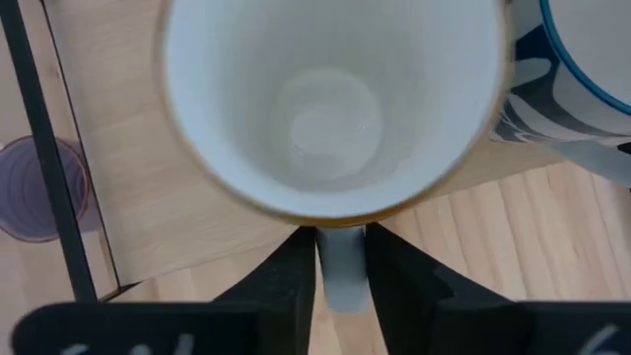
how much do we shift the wrist sideways to center the fingers on the handle at pixel x=340, y=241
I need it in cm. Tell me briefly.
Answer:
0.2 cm to the left, approximately.
Find the left/right offset of the ribbed lavender mug at pixel x=27, y=218 relative to the tips of the gripper. I need it in cm. Tell me briefly.
Answer:
About 25.9 cm to the left, I think.
From the tips of the fingers, how far forward along the approach axis is the ribbed lavender mug at pixel x=27, y=218? I need it in cm. Tell me briefly.
Answer:
14.7 cm along the approach axis.
